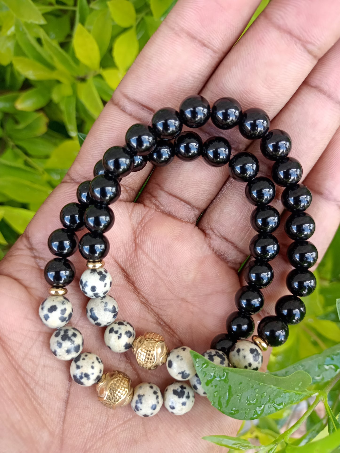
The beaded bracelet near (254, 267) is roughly 7 cm across.
